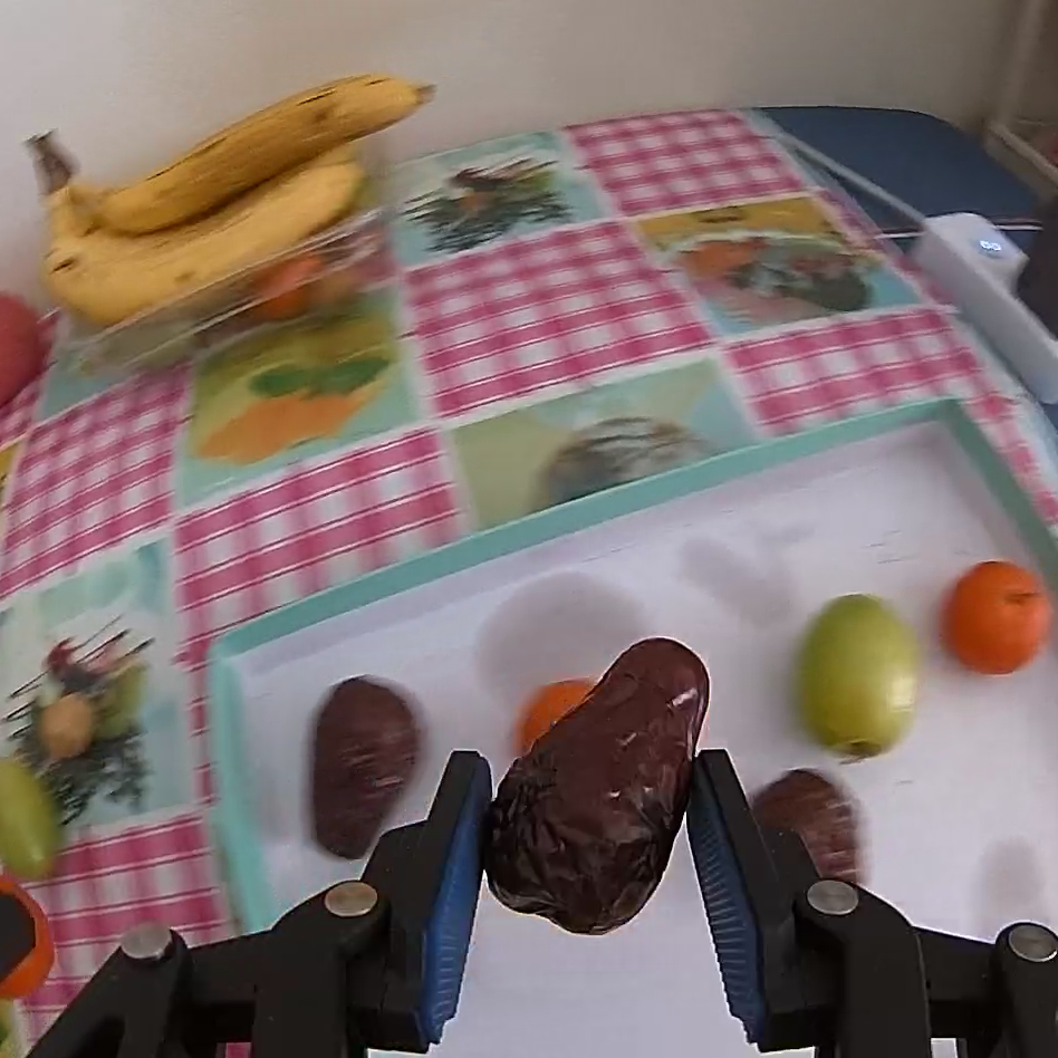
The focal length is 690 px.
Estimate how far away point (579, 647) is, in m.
0.23
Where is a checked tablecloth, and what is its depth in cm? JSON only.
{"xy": [296, 521], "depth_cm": 25.4}
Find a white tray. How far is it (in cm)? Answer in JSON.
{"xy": [883, 526], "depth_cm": 24.3}
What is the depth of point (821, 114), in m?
0.40
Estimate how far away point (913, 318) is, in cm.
28.3
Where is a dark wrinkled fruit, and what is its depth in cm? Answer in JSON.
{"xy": [599, 786], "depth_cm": 10.2}
